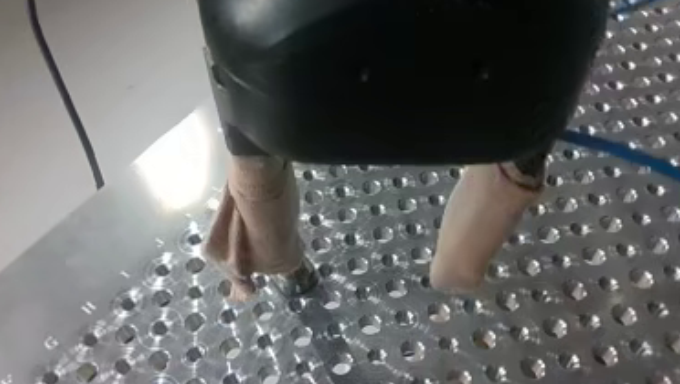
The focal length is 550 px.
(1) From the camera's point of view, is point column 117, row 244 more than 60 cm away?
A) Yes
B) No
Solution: B) No
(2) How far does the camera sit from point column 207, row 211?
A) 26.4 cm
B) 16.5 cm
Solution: A) 26.4 cm
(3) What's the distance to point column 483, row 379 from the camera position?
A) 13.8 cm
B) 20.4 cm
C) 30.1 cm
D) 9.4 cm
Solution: B) 20.4 cm
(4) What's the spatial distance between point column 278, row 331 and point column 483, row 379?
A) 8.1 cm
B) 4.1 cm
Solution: A) 8.1 cm
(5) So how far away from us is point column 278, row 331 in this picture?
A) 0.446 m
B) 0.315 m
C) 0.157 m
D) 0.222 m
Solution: D) 0.222 m
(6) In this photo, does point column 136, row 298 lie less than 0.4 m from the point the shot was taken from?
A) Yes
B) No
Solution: A) Yes
